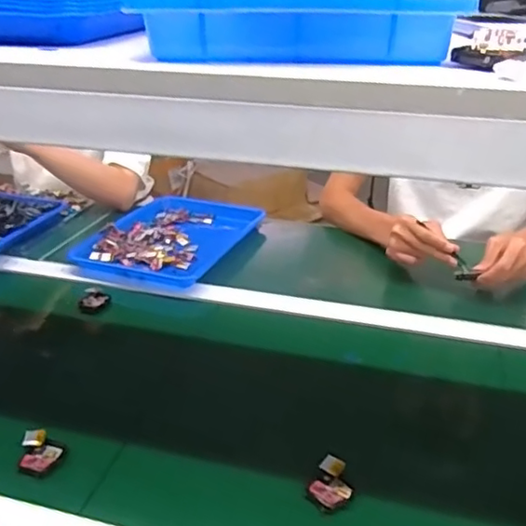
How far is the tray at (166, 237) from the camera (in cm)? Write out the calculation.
Edges: (68, 258), (264, 214)
Physical span ≈ 35.8 cm
Span in the image = √((264 − 68)² + (258 − 214)²) = 201 px
Focal length ≈ 590 px
Distance from the camera = focal length × physical span / span in the image = 590 × 35.8 / 201 = 105.1 cm
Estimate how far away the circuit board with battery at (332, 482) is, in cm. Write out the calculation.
Edges: (345, 462), (320, 508)
Physical span ≈ 5.3 cm
Span in the image = √((345 − 320)² + (508 − 462)²) = 52 px
Distance from the camera = focal length × physical span / span in the image = 590 × 5.3 / 52 = 60.1 cm
